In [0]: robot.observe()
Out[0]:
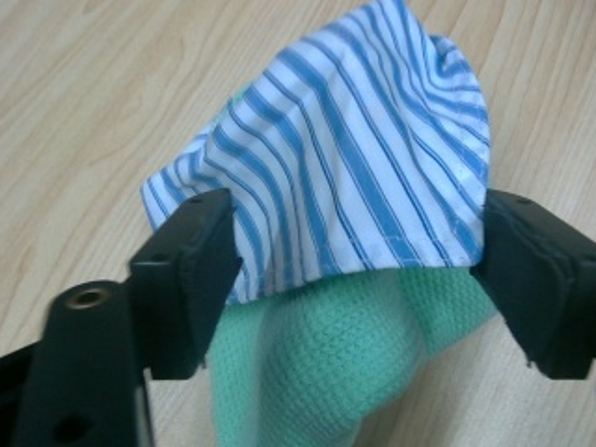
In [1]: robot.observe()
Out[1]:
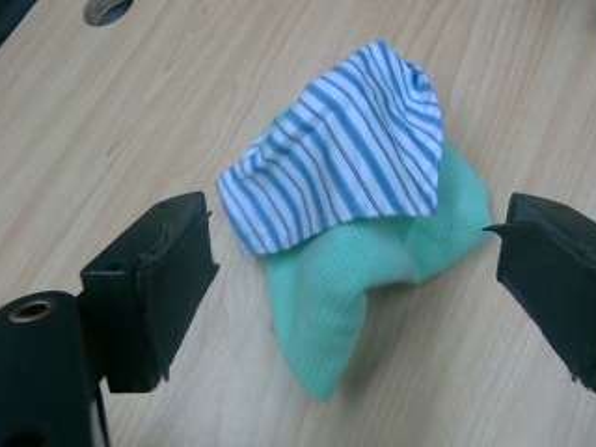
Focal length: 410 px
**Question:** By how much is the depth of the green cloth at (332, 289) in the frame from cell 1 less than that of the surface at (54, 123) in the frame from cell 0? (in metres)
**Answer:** 0.050 metres

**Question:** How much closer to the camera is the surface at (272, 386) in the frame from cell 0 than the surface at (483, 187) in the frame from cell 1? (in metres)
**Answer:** 0.105 metres

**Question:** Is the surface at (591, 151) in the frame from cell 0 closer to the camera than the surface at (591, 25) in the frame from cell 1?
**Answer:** yes

